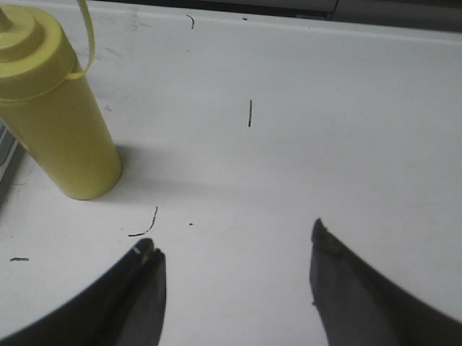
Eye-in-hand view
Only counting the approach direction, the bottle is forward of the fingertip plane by 12.5 cm.
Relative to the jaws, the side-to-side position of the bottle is 11.7 cm to the left.
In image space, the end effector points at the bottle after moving up.
